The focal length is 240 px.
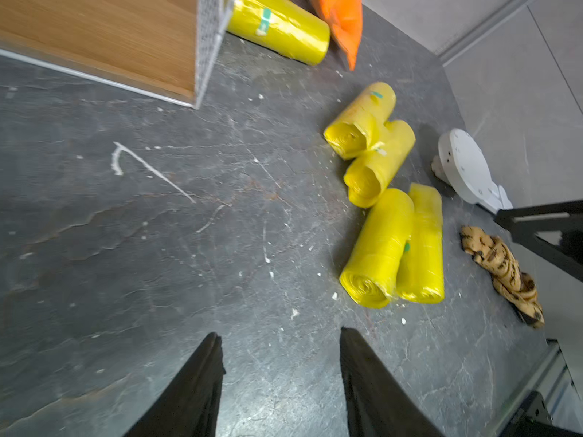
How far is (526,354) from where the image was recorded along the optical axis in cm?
47.3

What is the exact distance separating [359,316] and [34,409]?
0.250 m

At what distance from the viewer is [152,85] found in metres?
0.192

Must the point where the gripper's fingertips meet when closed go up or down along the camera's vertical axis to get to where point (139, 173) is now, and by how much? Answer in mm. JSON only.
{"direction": "up", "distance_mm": 79}

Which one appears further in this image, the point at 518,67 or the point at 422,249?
the point at 518,67

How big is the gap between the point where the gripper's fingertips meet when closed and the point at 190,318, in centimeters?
10.7

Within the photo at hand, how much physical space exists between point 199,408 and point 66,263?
13.1 centimetres

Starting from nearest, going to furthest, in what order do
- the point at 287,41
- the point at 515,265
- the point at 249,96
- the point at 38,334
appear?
the point at 38,334 → the point at 249,96 → the point at 287,41 → the point at 515,265

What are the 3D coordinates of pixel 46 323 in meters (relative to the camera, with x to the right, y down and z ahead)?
(-0.138, 0.055, 0.134)

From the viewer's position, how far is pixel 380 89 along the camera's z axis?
338mm

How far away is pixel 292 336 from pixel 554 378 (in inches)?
24.44

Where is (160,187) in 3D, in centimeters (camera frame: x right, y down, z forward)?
(-10.2, -2.3, 18.7)

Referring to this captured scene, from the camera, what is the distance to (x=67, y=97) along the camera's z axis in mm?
165

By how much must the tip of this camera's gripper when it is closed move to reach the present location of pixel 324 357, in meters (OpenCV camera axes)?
(0.033, 0.072, 0.134)

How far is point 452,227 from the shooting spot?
0.447 meters

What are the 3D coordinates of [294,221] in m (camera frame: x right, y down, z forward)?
(0.003, 0.002, 0.252)

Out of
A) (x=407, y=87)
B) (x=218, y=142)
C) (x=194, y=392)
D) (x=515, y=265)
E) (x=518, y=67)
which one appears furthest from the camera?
(x=518, y=67)

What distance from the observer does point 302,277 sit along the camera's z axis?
24.0 centimetres

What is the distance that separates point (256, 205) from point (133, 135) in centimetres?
11.3

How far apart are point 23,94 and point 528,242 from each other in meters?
0.395

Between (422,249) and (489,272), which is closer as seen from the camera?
(422,249)

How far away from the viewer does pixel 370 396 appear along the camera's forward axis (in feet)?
0.237

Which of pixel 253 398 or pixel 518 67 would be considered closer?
pixel 253 398

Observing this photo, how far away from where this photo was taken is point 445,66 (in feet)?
2.398

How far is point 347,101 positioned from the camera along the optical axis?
0.368 m

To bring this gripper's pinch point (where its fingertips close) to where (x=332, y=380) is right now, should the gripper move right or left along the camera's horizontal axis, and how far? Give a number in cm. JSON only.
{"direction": "right", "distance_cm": 4.1}

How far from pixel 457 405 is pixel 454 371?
35mm
